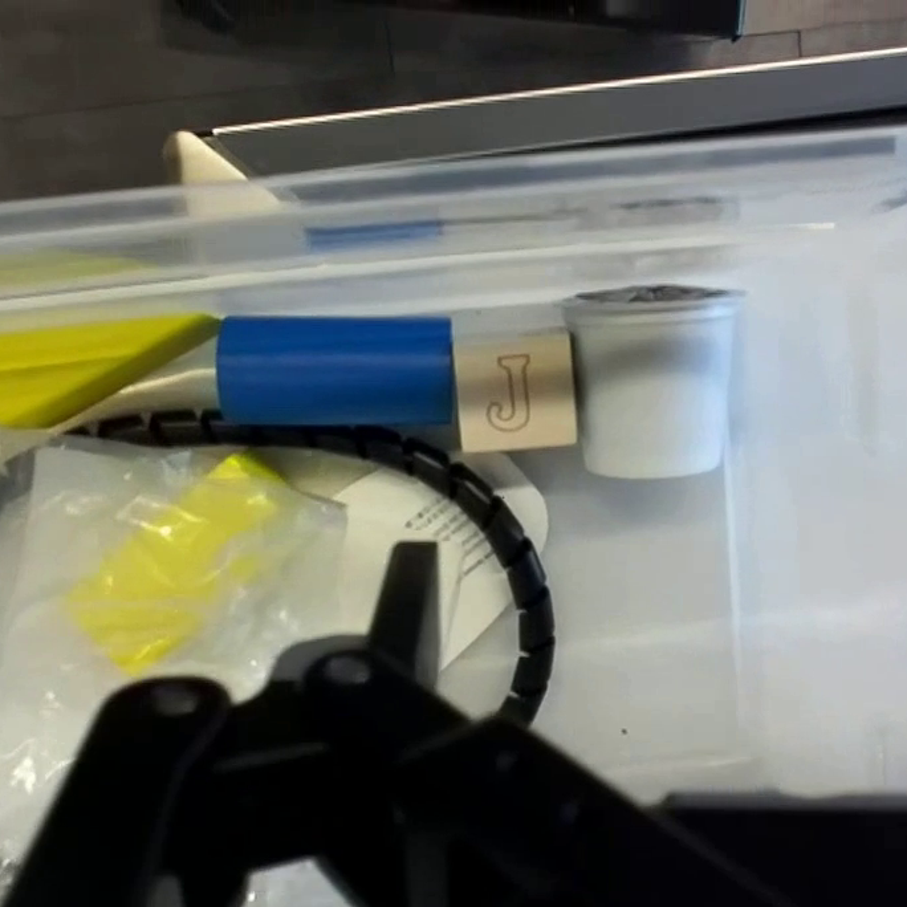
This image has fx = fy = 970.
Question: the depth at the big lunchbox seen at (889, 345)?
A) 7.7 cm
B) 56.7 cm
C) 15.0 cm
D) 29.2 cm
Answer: D)

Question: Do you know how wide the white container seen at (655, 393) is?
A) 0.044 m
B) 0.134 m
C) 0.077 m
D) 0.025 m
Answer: A)

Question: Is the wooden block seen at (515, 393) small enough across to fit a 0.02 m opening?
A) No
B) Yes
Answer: A)

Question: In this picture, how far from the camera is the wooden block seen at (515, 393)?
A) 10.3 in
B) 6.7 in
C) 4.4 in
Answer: A)

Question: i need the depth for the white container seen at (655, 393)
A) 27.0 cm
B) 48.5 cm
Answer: A)

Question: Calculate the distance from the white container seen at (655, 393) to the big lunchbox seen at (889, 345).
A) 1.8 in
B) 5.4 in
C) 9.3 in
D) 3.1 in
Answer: D)

